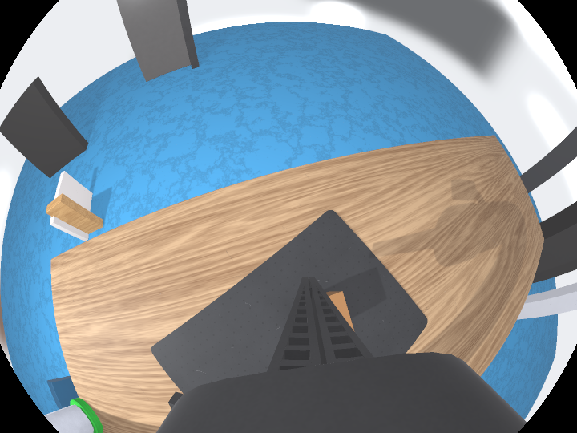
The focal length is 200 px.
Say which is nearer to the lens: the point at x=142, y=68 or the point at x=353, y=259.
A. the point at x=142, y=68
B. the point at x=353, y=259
B.
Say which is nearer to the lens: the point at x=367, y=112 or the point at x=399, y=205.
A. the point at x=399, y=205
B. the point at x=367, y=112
A.
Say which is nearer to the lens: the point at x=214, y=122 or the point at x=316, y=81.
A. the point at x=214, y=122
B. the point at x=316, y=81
A.
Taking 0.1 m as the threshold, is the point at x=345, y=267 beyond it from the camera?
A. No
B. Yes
B.
